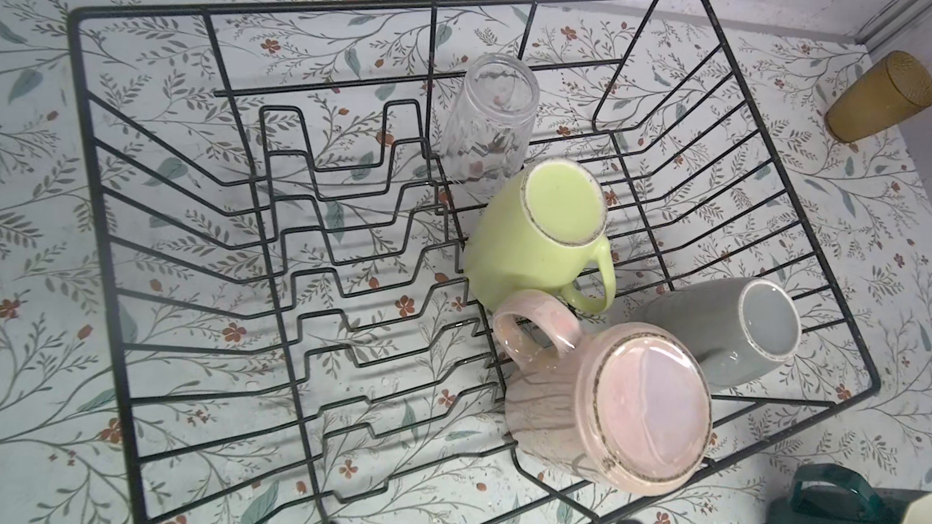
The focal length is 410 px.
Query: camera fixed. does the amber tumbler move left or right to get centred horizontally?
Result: left
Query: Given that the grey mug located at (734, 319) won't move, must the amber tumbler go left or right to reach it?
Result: left
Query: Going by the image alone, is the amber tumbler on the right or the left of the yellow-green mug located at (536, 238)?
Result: right
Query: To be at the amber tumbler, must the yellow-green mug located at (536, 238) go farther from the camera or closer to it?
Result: farther
